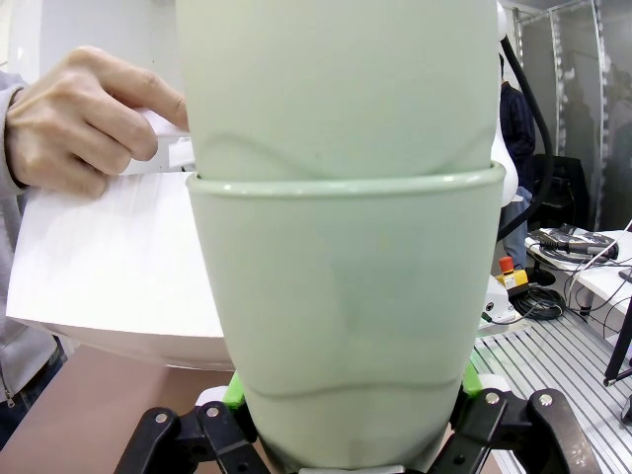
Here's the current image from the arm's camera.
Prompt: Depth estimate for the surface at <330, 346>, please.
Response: 3in

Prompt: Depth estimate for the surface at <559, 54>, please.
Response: 98in

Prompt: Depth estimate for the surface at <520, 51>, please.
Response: 122in

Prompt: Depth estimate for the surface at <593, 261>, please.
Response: 32in

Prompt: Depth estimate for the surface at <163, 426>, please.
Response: 3in

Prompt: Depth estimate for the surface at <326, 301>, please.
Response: 3in

